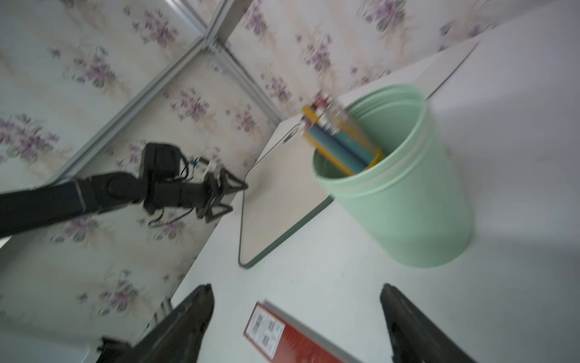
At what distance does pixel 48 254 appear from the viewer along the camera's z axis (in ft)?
1.66

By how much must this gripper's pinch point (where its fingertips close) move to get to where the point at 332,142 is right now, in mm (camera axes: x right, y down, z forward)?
(39, -84, 94)

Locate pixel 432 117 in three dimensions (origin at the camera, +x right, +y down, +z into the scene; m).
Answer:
(0.105, -0.043, 0.149)

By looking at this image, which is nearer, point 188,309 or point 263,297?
point 188,309

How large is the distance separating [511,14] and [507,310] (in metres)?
0.47

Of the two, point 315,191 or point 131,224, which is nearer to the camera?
point 315,191

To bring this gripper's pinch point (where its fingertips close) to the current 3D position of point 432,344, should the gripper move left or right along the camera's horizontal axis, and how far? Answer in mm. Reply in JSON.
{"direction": "right", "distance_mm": 44}

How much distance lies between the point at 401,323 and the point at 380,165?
0.291ft

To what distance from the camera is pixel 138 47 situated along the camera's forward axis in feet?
2.13

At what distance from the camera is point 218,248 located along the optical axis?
571mm

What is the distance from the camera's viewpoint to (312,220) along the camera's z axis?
0.37 metres

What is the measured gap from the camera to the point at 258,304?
0.34 metres

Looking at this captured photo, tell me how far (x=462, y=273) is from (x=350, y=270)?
0.380 feet

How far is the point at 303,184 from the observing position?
459mm

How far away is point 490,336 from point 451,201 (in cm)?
10.3

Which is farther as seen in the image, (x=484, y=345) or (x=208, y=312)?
(x=484, y=345)

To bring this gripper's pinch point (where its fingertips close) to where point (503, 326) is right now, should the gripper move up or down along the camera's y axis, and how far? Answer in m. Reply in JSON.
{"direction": "down", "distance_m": 0.057}

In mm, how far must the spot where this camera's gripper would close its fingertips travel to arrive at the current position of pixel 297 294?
236

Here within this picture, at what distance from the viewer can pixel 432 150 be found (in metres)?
0.15

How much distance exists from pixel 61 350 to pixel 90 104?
22.21 inches

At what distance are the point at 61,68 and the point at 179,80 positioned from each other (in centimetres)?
29.0

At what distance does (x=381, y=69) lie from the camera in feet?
1.75

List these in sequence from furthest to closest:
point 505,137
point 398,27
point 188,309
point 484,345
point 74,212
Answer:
point 398,27, point 74,212, point 505,137, point 484,345, point 188,309

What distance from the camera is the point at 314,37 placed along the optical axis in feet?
1.86

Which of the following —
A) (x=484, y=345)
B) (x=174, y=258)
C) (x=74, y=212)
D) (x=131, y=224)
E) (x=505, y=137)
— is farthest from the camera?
(x=174, y=258)

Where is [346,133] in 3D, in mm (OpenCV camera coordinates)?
(52, -41, 187)

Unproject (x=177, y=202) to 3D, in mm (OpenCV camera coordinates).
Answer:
(-249, 45, 450)
